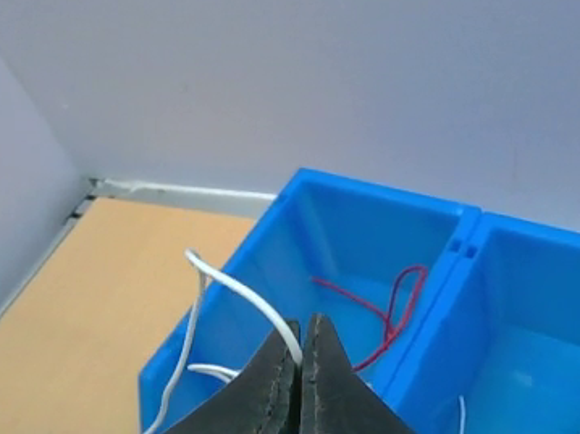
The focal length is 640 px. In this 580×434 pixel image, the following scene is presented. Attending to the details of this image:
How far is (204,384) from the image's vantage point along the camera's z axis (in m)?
0.45

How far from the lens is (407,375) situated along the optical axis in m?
0.36

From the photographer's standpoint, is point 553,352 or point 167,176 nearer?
point 553,352

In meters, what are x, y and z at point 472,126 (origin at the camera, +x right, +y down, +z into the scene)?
(0.144, -0.071, 0.501)

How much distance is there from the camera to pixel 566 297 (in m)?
0.42

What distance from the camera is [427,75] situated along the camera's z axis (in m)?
0.48

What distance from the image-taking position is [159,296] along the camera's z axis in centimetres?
61.4

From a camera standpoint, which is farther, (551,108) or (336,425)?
(551,108)

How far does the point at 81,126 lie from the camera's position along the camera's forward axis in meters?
0.73

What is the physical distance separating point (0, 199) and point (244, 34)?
35.3 centimetres

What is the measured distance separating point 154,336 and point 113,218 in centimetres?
18.9

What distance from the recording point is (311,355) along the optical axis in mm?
114

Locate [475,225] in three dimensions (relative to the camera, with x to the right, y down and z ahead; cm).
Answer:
(12.4, 0.5, 41.8)

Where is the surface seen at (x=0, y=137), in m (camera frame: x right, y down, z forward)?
(-0.309, -0.084, 0.704)

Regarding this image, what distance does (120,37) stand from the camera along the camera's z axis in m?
0.60

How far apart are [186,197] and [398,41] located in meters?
0.33

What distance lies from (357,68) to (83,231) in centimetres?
37.4

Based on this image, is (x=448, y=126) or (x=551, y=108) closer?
(x=551, y=108)

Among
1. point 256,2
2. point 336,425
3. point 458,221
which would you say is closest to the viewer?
point 336,425

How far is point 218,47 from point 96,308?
275 millimetres

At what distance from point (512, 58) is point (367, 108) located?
13.1cm

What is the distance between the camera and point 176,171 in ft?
2.36

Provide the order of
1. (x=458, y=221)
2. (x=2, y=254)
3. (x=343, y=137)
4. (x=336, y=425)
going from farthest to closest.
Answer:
(x=2, y=254), (x=343, y=137), (x=458, y=221), (x=336, y=425)
